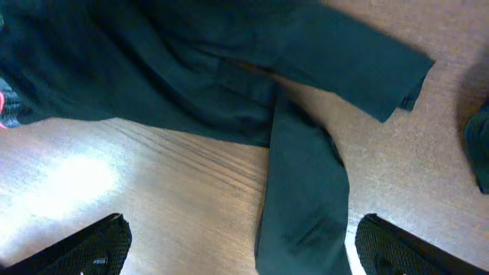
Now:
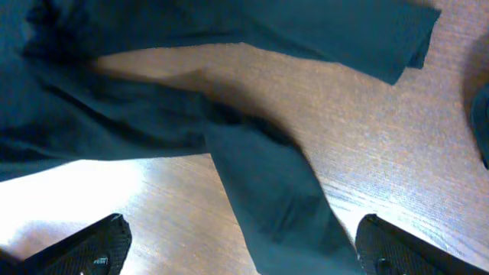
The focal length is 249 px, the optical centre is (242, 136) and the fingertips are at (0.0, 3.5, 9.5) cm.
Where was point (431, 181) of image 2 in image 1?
[428, 204]
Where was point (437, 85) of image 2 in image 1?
[431, 110]
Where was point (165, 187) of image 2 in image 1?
[165, 203]
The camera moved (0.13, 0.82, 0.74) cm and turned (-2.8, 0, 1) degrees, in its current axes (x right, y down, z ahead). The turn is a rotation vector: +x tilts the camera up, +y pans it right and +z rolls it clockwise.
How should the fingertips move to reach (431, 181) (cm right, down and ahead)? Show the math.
In image 1: (428, 204)
Lens distortion: small
Corrected for the turn = (428, 204) rotated by (2.8, 0, -1) degrees = (427, 188)
Shift in y = 188 − 181 = 7 px, too small to triangulate
Depth ≈ 25.3 cm
Right of the camera ≈ 19.5 cm
Down from the camera ≈ 4.6 cm
From the fingertips = (right, down, depth) − fingertips = (19.5, 4.6, 25.3) − (0.0, 3.5, 9.5) = (19.5, 1.1, 15.8) cm
Between the fingers? no
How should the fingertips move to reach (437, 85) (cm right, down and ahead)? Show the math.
In image 1: (431, 110)
Lens distortion: small
Corrected for the turn = (431, 110) rotated by (2.8, 0, -1) degrees = (432, 94)
Shift in y = 94 − 85 = 9 px, too small to triangulate
Depth ≈ 24.0 cm
Right of the camera ≈ 19.1 cm
Down from the camera ≈ -5.0 cm
From the fingertips = (right, down, depth) − fingertips = (19.1, -5.0, 24.0) − (0.0, 3.5, 9.5) = (19.1, -8.5, 14.5) cm
Between the fingers? no
